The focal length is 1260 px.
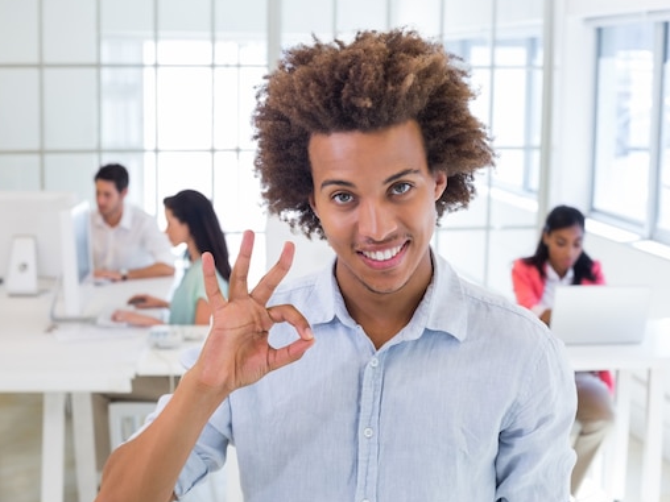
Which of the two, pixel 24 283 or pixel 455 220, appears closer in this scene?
pixel 24 283

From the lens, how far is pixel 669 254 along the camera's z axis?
17.0 ft

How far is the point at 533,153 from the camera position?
6397 millimetres

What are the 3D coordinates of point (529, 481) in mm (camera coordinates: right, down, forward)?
(226, 268, 1461)

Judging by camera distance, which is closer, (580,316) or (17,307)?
(580,316)

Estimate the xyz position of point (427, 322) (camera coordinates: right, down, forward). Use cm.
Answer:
(11, 8, 146)

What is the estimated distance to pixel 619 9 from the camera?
5.47m

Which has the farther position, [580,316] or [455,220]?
[455,220]

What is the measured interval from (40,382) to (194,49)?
2.79 meters

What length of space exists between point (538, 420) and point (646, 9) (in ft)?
13.5

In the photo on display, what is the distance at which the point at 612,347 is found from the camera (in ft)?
13.3

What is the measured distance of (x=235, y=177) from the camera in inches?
241

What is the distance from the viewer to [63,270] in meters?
4.21

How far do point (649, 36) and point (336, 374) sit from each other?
450cm

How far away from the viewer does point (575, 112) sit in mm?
6230

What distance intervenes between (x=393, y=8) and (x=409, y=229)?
4.79 m

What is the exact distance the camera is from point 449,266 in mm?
1555

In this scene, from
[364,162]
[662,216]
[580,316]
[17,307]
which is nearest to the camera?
[364,162]

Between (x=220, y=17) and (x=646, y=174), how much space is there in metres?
2.12

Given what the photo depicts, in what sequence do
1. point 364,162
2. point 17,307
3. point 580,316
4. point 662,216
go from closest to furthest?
point 364,162, point 580,316, point 17,307, point 662,216

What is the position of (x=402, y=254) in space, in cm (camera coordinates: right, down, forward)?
(8, 0, 142)

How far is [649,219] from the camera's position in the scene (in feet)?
18.3

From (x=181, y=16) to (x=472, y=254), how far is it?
1.88m
